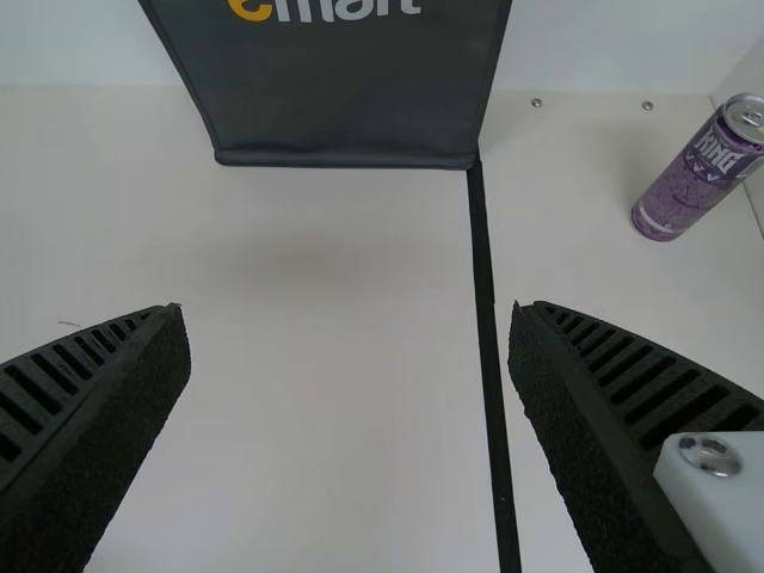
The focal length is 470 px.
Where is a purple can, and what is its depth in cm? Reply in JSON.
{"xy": [725, 152], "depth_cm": 38.2}
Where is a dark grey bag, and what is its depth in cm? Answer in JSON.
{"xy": [299, 82], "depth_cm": 44.3}
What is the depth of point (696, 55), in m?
0.551
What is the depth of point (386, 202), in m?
0.519
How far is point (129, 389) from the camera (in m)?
0.085
